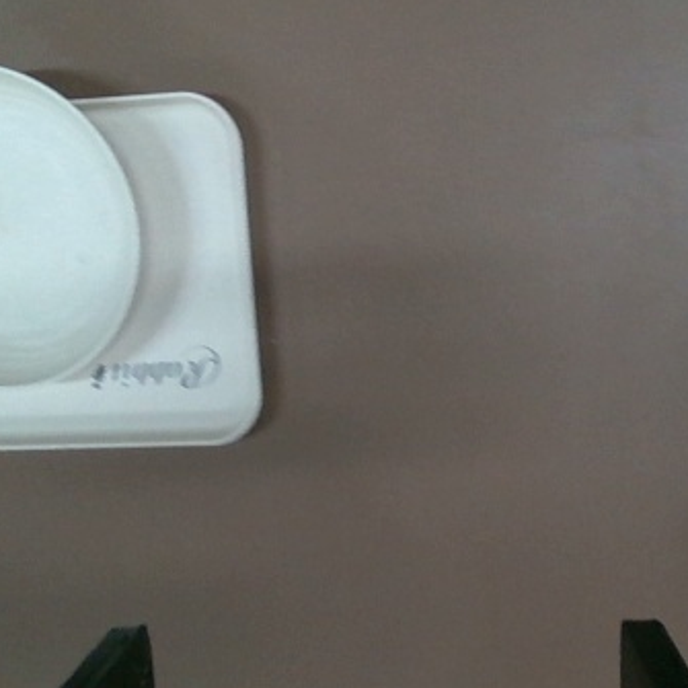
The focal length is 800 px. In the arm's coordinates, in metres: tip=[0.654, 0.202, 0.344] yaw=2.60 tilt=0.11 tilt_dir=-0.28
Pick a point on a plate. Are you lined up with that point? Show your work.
Plate: pixel (27, 298)
Going straight down, the gripper lands at: (477, 363)
Gap right in the picture ~ -0.293 m
Gap up in the picture ~ 0.043 m
Picture right, in the arm's axes = (cos(yaw), sin(yaw)) = (cos(2.60), sin(2.60)) = (-0.857, 0.516)
Picture up, in the arm's axes = (-sin(yaw), cos(yaw)) = (-0.516, -0.857)
Move = gap right * picture right + gap up * picture up = -0.293 * (-0.857, 0.516) + 0.043 * (-0.516, -0.857) = (0.229, -0.188) m
Target = tip + move = (0.654, 0.202) + (0.229, -0.188) = (0.883, 0.014) m
Distance to move = sqrt(0.229**2 + (-0.188)**2) = 0.296 m
Lined up (within 0.02 m)? 0.296 >= 0.02, so no
